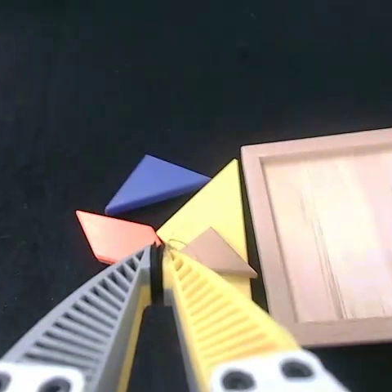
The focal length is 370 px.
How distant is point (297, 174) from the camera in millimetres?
232

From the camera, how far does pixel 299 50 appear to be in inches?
12.01

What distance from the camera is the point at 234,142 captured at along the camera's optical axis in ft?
0.83

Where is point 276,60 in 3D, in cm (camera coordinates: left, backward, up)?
(-6.5, -30.0, 10.9)

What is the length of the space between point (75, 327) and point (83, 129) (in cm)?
21.4

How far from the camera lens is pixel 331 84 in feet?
0.91

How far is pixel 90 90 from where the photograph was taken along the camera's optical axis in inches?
11.89

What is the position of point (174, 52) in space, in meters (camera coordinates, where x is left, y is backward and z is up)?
(0.019, -0.321, 0.124)

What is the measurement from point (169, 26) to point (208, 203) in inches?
8.12

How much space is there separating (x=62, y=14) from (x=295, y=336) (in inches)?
14.68

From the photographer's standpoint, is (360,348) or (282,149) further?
(282,149)

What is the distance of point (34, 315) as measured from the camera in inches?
7.80

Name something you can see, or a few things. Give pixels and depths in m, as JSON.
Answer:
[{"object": "orange parallelogram", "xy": [113, 236], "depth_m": 0.210}, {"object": "large yellow triangle", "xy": [208, 214], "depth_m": 0.219}, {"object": "blue triangle", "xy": [155, 184], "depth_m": 0.228}, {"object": "small tan triangle", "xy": [215, 252], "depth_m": 0.202}]

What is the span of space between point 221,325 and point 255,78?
0.24m

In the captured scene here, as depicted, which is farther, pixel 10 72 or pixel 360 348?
pixel 10 72

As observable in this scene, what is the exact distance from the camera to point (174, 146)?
0.26 meters

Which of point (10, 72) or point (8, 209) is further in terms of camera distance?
point (10, 72)

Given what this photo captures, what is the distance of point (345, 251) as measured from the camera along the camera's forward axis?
0.20 m
